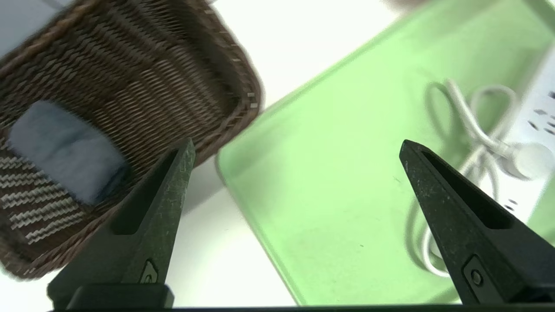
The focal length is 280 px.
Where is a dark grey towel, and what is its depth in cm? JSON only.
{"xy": [68, 148], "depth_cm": 29.8}
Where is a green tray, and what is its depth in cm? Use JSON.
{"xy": [313, 173], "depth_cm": 31.5}
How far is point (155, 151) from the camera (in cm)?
34.1
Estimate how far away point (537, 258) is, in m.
0.066
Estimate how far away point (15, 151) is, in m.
0.312
